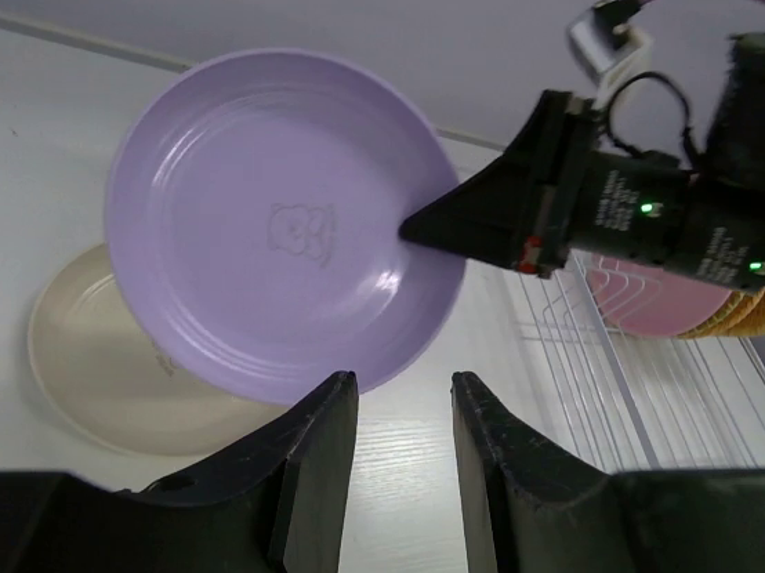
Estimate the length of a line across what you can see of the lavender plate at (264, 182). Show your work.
Physical size ≈ 16.2 cm
Opposite edges: (107, 243), (407, 214)
Size in pixels = √((407 − 107)² + (243 − 214)²) = 301 px
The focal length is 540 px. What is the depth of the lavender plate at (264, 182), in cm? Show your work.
Distance = focal length × physical size ÷ size in pixels = 540 × 16.2 ÷ 301 = 29.1 cm
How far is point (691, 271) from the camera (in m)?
0.282
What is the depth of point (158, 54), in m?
0.615
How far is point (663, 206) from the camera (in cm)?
27.3
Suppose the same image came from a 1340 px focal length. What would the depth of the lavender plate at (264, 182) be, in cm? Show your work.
Distance = focal length × physical size ÷ size in pixels = 1340 × 16.2 ÷ 301 = 72.1 cm
